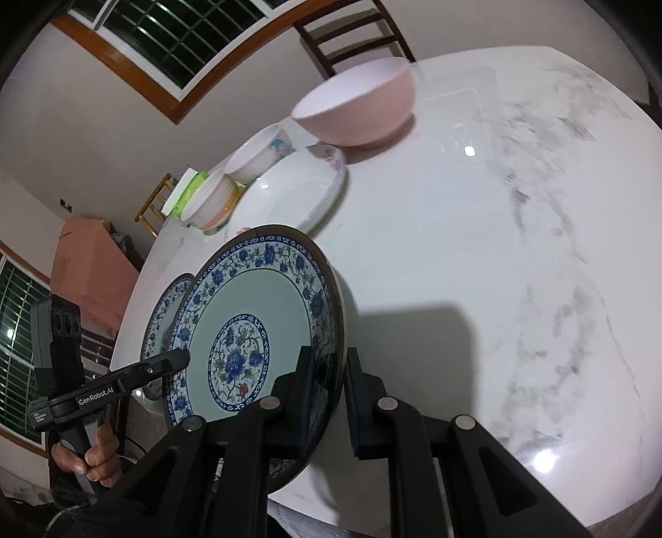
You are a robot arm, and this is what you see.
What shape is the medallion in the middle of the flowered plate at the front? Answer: Round
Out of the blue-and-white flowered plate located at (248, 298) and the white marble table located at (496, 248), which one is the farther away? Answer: the blue-and-white flowered plate
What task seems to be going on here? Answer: A gripper is holding a patterned plate upright, apparently moving or arranging the dishes.
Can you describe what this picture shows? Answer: A tilted view of a white marble-patterned table with bowls and plates on it, where black gripper jaws hold a blue flowered plate and a hand grasps another black device at the left.
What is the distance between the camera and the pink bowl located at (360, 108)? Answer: 18.9 centimetres
